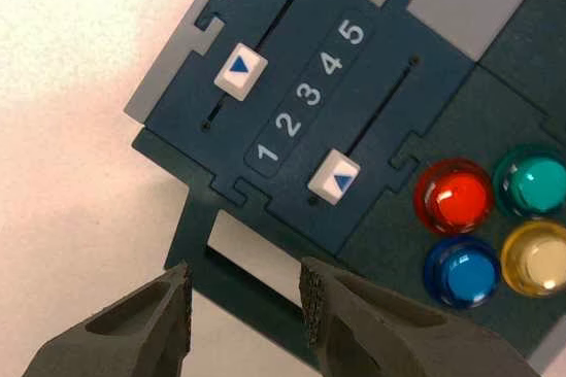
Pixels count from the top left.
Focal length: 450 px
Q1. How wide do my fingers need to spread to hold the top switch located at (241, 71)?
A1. about 1.5cm

